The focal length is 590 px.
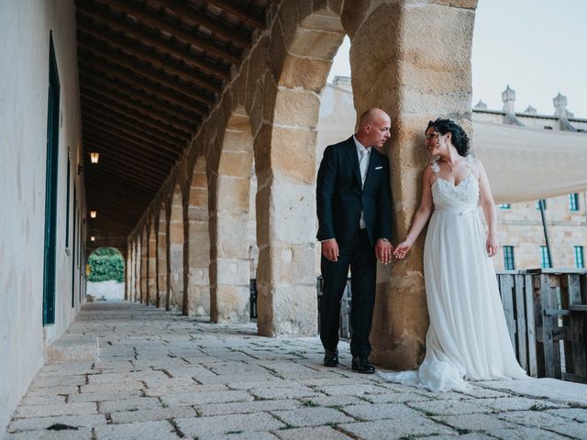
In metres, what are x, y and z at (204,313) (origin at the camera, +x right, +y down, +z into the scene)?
(-1.43, 1.51, 9.44)

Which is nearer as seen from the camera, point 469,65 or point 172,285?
point 469,65

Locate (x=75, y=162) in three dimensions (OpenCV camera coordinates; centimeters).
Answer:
(-296, -78, 799)

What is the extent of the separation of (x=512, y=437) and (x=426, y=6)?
231 centimetres

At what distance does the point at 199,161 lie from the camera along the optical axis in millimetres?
9312

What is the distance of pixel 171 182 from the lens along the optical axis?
12055mm

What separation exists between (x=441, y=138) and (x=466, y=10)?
2.70ft

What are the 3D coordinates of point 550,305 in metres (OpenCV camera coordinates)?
(1.80, 0.60, 4.13)

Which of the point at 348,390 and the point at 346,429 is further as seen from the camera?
the point at 348,390

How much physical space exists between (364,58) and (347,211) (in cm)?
102

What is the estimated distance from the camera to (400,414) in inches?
80.8

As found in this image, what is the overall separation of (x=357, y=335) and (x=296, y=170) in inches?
106

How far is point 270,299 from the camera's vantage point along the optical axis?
214 inches

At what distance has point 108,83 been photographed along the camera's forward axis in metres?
8.66

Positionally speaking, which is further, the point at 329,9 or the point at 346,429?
the point at 329,9

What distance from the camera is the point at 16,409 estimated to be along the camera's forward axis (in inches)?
86.4

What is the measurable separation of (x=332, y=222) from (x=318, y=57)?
253 centimetres

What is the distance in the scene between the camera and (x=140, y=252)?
18469 mm

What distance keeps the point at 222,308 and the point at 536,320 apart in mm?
4197

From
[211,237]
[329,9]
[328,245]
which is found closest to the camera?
[328,245]

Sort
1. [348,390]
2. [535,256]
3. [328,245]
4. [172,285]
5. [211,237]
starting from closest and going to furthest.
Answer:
[348,390]
[328,245]
[211,237]
[172,285]
[535,256]

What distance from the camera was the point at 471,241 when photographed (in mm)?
2887

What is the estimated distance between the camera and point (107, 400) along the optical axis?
2.37m
